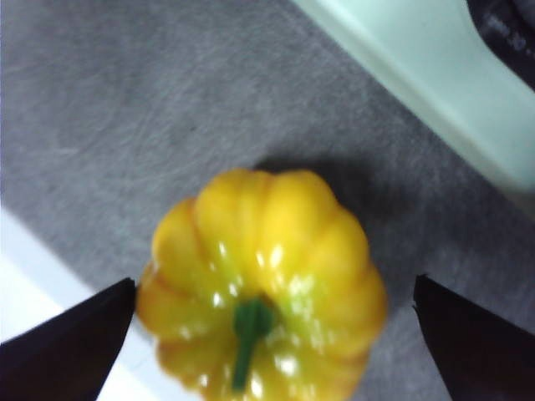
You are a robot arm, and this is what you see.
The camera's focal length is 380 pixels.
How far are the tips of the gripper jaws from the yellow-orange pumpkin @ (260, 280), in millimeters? 15 millimeters
